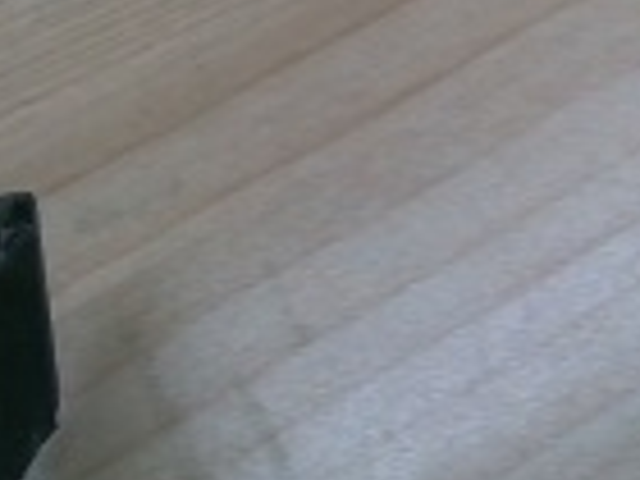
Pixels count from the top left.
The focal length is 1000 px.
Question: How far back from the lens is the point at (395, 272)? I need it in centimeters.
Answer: Depth: 10.7 centimeters.

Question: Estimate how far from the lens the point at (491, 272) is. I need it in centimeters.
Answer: Maybe 10.5 centimeters.

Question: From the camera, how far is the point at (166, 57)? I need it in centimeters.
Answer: Close to 12.0 centimeters.

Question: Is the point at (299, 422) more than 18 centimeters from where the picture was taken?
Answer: no

